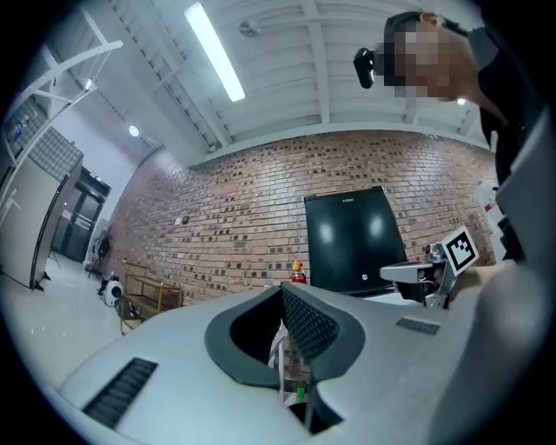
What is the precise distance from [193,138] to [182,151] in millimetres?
270

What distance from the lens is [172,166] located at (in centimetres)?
226.3

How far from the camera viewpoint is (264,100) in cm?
144.3

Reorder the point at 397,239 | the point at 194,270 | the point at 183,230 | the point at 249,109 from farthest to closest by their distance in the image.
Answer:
1. the point at 249,109
2. the point at 183,230
3. the point at 194,270
4. the point at 397,239

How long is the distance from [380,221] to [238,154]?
182.8 centimetres

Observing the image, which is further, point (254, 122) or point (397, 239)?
point (254, 122)

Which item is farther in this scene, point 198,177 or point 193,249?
point 198,177

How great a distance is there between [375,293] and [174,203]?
2329 millimetres

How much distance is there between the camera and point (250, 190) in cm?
131.1

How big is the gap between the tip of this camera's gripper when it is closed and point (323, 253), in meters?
0.456

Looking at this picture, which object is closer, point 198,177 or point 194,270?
point 194,270

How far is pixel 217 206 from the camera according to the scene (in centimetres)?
133.9

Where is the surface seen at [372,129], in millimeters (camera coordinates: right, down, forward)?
(1247, -1242, 1334)

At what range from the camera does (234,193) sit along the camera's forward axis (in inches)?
53.30

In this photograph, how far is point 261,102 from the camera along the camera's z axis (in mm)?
1466

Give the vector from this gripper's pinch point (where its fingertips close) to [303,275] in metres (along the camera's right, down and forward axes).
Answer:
(0.092, 0.178, 0.412)

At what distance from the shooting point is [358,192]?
0.580 meters

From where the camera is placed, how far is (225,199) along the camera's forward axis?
1353 mm

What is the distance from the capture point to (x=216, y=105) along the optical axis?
1434mm

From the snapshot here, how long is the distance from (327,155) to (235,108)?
1.507 meters

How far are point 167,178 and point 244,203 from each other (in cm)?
217.2

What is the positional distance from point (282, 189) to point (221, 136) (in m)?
1.482

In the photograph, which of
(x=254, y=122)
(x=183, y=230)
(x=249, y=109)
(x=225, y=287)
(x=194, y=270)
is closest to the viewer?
(x=225, y=287)

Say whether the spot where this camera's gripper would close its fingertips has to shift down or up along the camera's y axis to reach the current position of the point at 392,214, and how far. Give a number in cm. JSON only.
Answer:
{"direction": "up", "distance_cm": 8.4}

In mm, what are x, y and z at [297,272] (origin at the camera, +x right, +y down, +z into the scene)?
(83, 241, 585)

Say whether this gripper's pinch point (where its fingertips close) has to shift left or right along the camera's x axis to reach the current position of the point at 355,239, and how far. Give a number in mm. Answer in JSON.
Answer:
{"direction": "right", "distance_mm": 309}

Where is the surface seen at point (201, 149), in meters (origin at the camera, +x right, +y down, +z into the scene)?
(-1.306, -1.197, 1.859)
